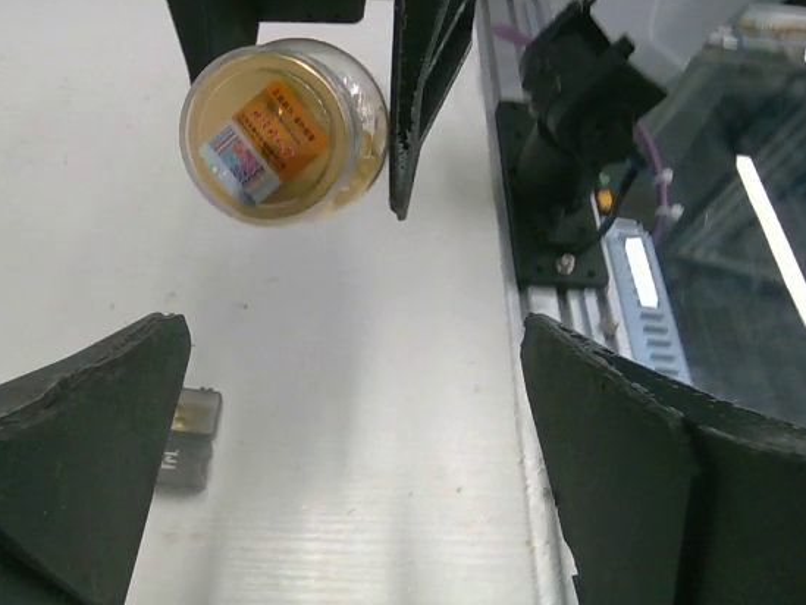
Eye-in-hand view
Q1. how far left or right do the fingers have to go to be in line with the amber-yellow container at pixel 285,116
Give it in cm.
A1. left 1.4 cm

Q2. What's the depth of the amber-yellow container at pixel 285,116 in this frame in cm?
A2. 12.6 cm

